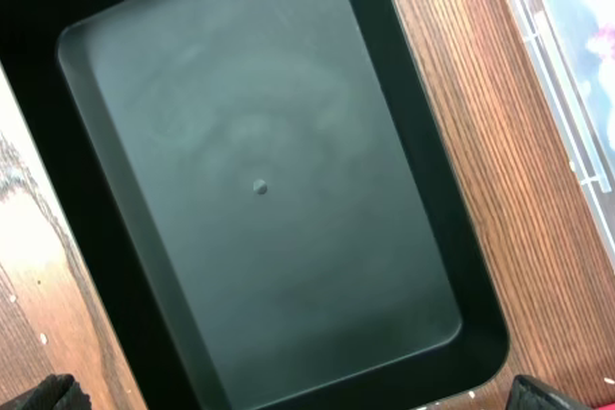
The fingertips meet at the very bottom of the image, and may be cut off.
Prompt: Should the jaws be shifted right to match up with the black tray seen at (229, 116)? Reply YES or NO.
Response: NO

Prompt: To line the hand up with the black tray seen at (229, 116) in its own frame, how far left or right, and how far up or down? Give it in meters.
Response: Left 0.04 meters, then up 0.03 meters

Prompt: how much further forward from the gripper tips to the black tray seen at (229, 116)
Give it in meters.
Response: Approximately 0.19 meters

